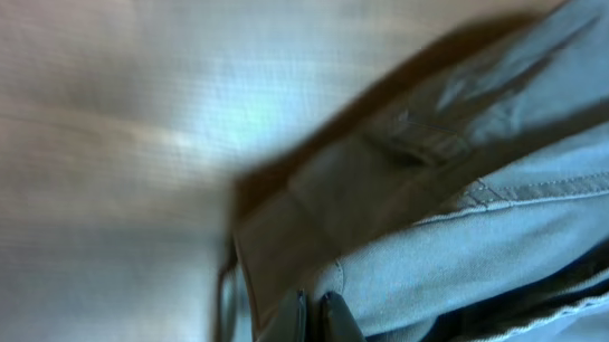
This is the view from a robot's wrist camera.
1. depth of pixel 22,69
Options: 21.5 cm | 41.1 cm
21.5 cm
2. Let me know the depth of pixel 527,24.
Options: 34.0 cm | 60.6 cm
34.0 cm
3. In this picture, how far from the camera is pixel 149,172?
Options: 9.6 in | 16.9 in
9.6 in
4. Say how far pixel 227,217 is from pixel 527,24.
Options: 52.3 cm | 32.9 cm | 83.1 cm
32.9 cm
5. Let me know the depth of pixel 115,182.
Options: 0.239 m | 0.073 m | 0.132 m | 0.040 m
0.239 m
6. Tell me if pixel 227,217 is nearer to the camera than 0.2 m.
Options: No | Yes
No
